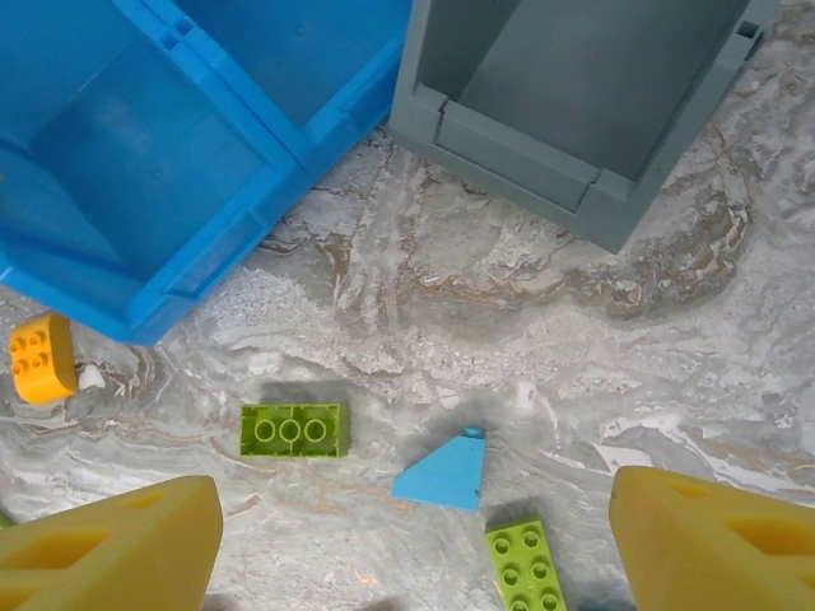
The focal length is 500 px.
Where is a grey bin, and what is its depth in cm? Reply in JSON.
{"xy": [573, 89], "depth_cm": 33.0}
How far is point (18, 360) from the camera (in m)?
0.34
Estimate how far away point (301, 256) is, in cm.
34.2
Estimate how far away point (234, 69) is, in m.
0.26
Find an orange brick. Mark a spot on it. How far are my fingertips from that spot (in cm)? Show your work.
Where the fingertips would meet: pixel (414, 494), depth ≈ 9.3 cm
Orange brick: pixel (41, 358), depth ≈ 33.8 cm
Forward = object depth - fingertip depth = 33.8 - 9.3 = 24.5 cm
Right of the fingertips ≈ -25.4 cm
Down from the fingertips ≈ 0.1 cm
Total distance = sqrt(forward^2 + right^2 + down^2) = sqrt(24.5^2 + (-25.4)^2 + 0.1^2) = 35.3 cm
